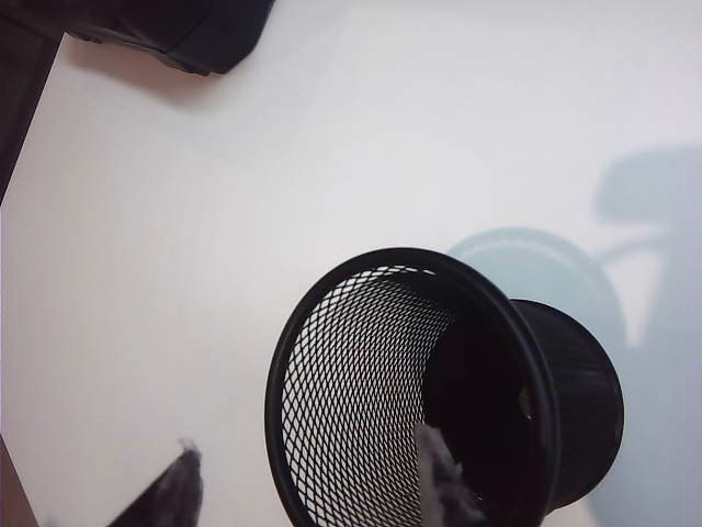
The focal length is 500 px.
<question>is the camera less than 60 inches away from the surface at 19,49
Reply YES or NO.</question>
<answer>NO</answer>
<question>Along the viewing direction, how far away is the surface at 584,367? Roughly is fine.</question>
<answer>7 inches</answer>
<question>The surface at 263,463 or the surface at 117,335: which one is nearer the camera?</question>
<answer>The surface at 263,463</answer>
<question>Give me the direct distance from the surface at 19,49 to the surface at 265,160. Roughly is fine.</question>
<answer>90 inches</answer>
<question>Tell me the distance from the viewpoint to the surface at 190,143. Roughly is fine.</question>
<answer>16 inches</answer>
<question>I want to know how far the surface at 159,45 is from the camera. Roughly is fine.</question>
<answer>14 inches</answer>
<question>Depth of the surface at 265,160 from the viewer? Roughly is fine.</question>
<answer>13 inches</answer>
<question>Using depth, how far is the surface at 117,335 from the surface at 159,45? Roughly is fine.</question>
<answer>9 inches</answer>
